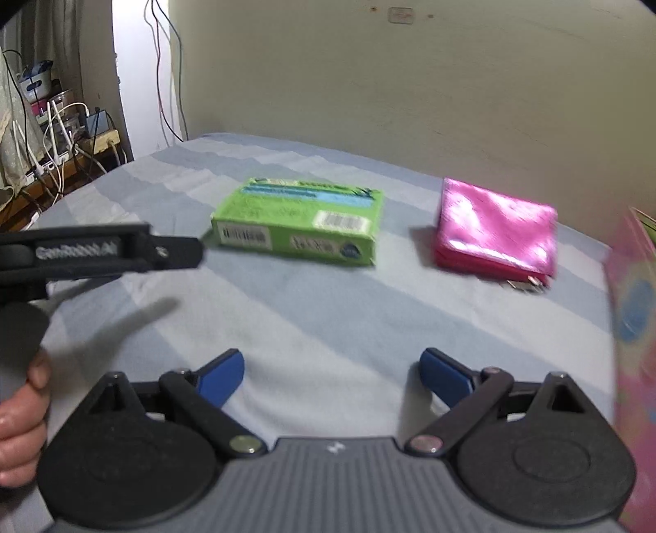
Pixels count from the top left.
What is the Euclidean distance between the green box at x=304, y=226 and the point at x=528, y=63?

roughly 30.0 cm

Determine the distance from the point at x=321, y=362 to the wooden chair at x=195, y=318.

not found

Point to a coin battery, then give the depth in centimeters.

not visible

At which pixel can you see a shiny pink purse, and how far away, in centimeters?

x=496, y=230, 17.2 cm

